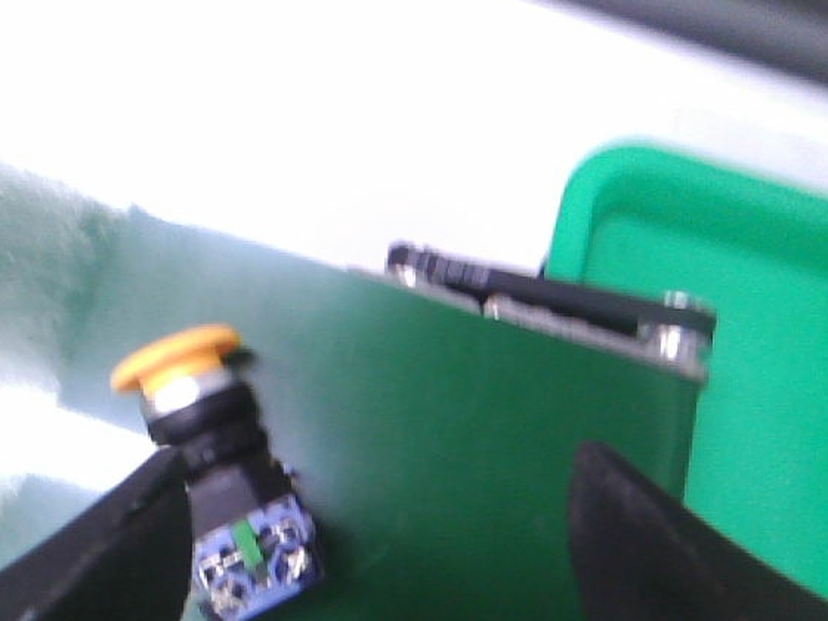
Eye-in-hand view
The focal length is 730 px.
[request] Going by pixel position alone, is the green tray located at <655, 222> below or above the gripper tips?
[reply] above
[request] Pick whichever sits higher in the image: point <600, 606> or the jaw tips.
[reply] the jaw tips
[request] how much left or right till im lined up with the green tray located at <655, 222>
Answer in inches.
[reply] 4.8 right
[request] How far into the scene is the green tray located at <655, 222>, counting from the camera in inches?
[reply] 13.1
